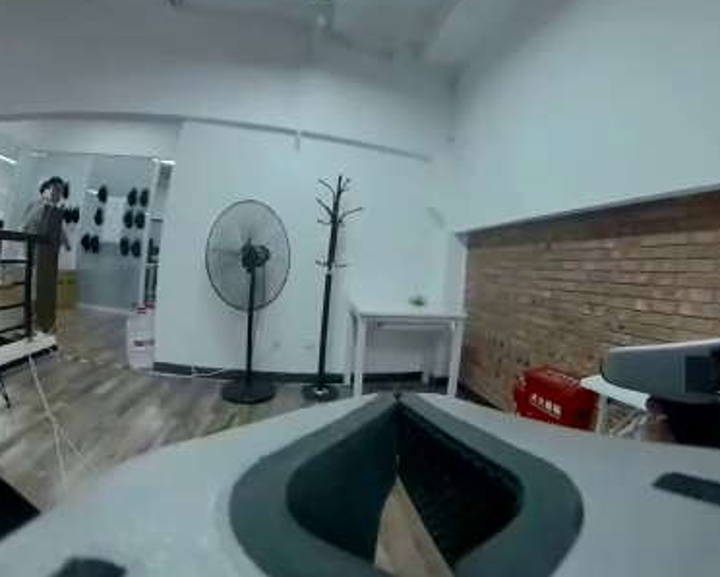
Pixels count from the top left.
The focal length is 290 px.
Question: Q: distance between the red crate @ <560, 394> and the standing fan @ <246, 264>? No need to be exact.
Answer: 7 ft.

Question: What distance separates the standing fan @ <246, 264> from the camera? No need to be exact.
Answer: 7 ft.

Question: So how far away from us is the red crate @ <560, 394> in this picture? No need to be exact.
Answer: 4 ft.

Question: What's the depth of the spot at <637, 242> in this frame? No need to be exact.
Answer: 3 ft.

Question: Guess how far the spot at <602, 351> is from the lens. No need to be exact.
Answer: 4 ft.

